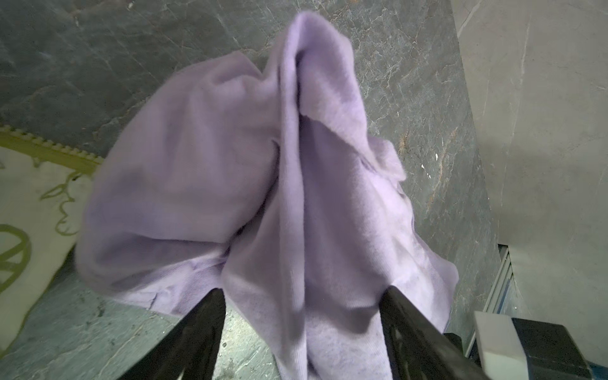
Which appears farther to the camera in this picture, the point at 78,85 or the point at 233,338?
the point at 233,338

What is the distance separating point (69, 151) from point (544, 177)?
689mm

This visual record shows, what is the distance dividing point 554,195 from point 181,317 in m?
0.659

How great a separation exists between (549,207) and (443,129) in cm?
33.0

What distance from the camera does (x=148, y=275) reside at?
10.8 cm

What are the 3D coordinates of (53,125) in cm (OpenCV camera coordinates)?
(-12.2, -2.5, 10.4)

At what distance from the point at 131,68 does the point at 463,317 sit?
0.530m

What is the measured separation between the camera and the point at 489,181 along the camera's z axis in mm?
503

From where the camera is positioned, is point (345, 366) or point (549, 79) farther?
point (549, 79)

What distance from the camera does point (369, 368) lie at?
9.7 cm

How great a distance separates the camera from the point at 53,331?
0.333 ft

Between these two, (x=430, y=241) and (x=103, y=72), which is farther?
(x=430, y=241)

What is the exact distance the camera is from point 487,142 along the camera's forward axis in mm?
478

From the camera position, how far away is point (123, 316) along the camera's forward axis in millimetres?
116

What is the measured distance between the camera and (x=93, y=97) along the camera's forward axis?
0.112m

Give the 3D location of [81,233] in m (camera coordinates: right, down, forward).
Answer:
(-0.103, 0.023, 0.099)

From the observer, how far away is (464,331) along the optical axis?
1.204 ft

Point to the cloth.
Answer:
(230,165)
